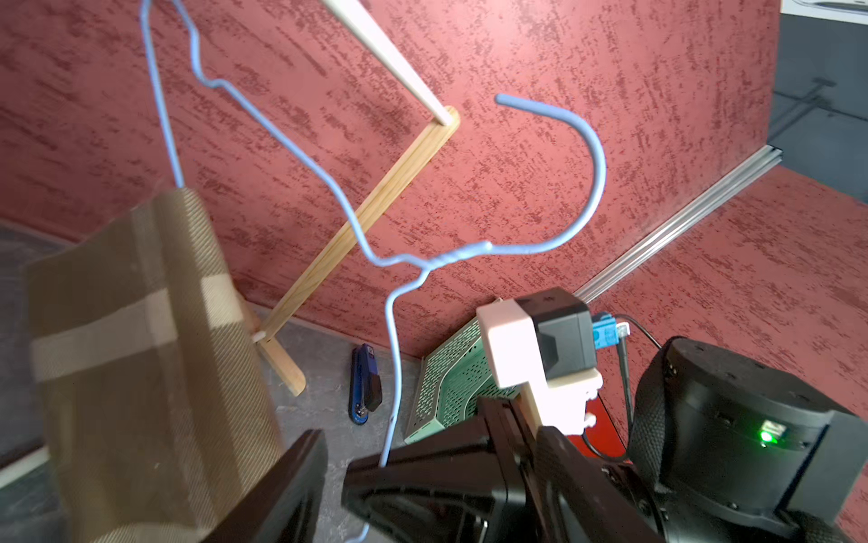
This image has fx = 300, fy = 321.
> How far in the gripper's pointing direction does the brown-tan plaid scarf located at column 164, row 434 lie beyond the fingertips (centimeters)?
5.3 cm
> What lateral offset separates the brown-tan plaid scarf located at column 164, row 434 from the gripper's fingertips (centimeters)?
left by 15.2 cm
